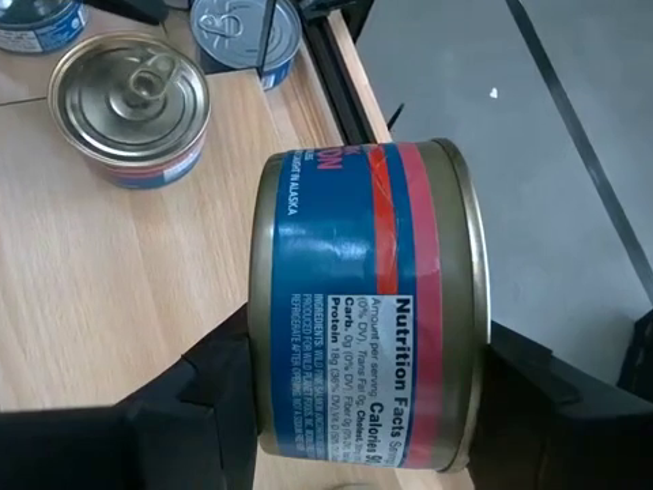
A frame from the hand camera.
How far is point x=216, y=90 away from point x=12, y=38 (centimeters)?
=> About 15.4 cm
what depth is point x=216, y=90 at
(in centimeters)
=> About 31.4 cm
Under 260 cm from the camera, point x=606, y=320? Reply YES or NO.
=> YES
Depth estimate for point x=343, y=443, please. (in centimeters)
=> About 8.8 cm
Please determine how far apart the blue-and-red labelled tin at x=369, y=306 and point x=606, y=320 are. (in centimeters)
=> About 171.4 cm
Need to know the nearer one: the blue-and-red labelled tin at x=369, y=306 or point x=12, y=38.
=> The blue-and-red labelled tin at x=369, y=306
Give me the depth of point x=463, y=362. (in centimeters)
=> About 8.0 cm
